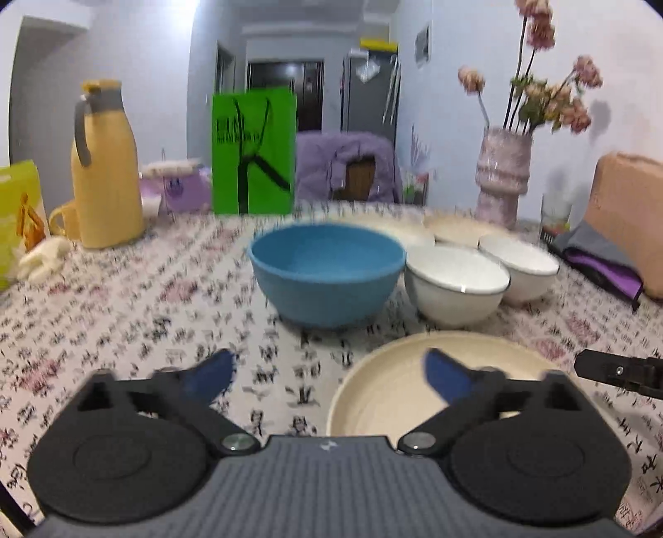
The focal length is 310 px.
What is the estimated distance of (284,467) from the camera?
0.052 metres

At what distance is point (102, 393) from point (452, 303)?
0.263 metres

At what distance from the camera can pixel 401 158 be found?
2.774 m

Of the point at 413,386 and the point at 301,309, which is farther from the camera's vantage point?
the point at 301,309

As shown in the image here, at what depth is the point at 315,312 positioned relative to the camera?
256 millimetres

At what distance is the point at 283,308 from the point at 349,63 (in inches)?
127.36

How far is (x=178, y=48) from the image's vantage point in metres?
2.022

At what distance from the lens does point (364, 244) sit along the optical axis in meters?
0.346

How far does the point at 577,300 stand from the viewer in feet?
1.175

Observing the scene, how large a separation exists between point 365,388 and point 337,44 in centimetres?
521.3

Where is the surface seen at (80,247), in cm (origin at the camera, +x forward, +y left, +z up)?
(46.7, 49.8, 5.6)

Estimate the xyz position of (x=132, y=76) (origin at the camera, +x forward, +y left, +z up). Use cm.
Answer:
(206.7, 190.6, 192.4)

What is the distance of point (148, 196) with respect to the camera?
2.062ft

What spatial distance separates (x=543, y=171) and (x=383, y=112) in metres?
2.397

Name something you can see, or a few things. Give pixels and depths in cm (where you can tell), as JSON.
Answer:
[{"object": "bare worktop", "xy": [124, 298], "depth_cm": 32.2}, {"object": "cream plate", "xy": [390, 386], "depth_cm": 22.2}, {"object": "yellow jug", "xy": [106, 170], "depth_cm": 41.3}, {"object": "blue bowl", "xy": [327, 273]}, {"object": "pink vase", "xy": [502, 174], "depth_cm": 59.5}]

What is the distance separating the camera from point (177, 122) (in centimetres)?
235.3

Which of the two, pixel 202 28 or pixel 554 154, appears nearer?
pixel 554 154
